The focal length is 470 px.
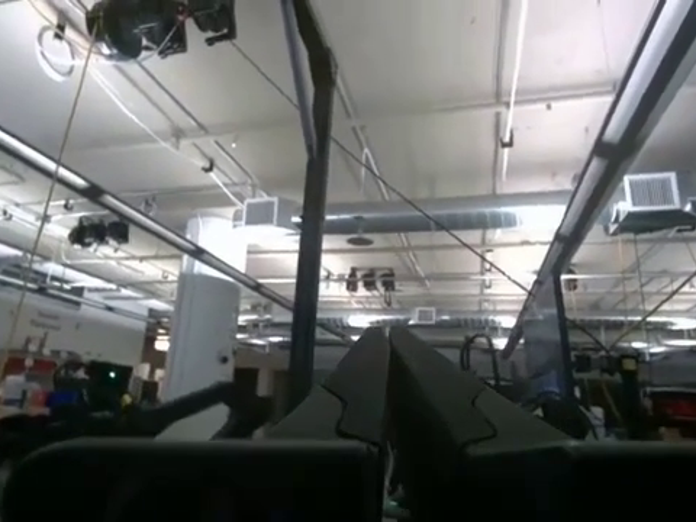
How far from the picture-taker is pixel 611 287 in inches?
191.25

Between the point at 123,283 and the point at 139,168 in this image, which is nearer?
the point at 139,168

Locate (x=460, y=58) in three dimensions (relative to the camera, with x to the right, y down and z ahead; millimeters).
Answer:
(643, -1159, 2708)

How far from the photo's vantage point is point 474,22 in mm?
2479

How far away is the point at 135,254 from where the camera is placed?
4.955 metres

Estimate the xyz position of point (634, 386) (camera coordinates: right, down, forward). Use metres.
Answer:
(1.050, 0.460, 1.724)

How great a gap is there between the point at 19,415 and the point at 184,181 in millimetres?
2192

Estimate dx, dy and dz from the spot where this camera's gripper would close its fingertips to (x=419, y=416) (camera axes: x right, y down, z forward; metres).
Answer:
(0.003, 0.006, -0.033)

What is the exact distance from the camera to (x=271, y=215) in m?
4.298

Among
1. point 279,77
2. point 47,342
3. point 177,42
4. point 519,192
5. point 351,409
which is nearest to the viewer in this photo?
point 351,409

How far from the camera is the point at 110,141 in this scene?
11.954 ft

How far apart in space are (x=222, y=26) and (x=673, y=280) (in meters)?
4.823

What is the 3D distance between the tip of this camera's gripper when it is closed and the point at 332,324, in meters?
4.988

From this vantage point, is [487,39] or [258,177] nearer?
[487,39]

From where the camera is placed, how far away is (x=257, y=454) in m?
0.035

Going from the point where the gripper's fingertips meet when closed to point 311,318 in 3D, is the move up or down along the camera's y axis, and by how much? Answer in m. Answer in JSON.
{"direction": "down", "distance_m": 0.085}

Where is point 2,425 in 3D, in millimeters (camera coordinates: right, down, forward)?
(-2375, 1130, 3152)

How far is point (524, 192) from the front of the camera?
12.367 feet

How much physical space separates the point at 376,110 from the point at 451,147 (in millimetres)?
670

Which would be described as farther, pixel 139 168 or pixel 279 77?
pixel 139 168

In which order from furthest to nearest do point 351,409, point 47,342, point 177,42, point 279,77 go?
1. point 47,342
2. point 279,77
3. point 177,42
4. point 351,409

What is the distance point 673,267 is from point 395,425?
5.690 metres

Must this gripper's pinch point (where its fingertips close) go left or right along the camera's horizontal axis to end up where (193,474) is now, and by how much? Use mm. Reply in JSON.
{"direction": "left", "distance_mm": 21}

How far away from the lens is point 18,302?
16.219ft

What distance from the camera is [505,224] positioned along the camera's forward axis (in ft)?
12.538

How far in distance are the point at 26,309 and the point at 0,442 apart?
84.88 inches

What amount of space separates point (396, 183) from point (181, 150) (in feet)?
5.752
